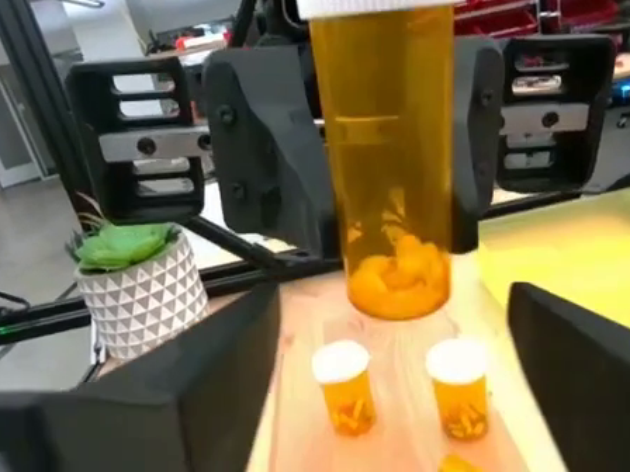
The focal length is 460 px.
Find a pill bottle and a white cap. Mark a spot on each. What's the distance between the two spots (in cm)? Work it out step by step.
Pill bottle: pixel (377, 9), depth: about 6.7 cm
White cap: pixel (339, 360), depth: about 37.2 cm
Gap across the image: about 14.5 cm
Depth gap = 37.2 - 6.7 = 30.5 cm
Total distance = sqrt(gap across the image^2 + depth gap^2) = sqrt(14.5^2 + 30.5^2) = 33.8 cm
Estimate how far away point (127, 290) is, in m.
0.499
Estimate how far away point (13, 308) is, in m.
0.696
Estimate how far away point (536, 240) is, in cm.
57.2
